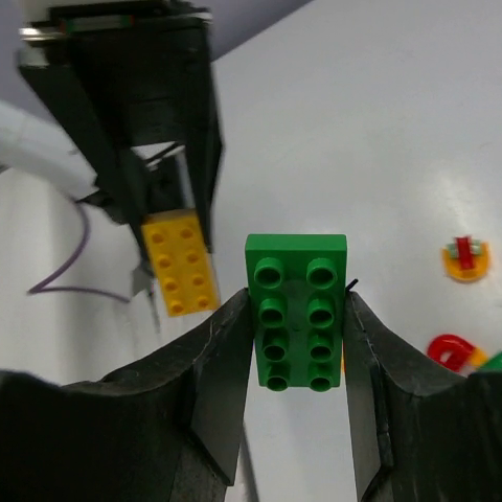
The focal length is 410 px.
If the image were flipped horizontally, which would be further left, the orange lego near (x=173, y=234) or the green brick near (x=296, y=272)?
the green brick
Working right-to-left across the frame, which of the orange lego near (x=173, y=234) and the green brick near (x=296, y=272) gets handled last, the orange lego near (x=173, y=234) or the green brick near (x=296, y=272)?
the orange lego
Sorting items by how far they are from the camera, farthest first, does the green brick near (x=296, y=272) come after the orange lego near (x=173, y=234)?
yes
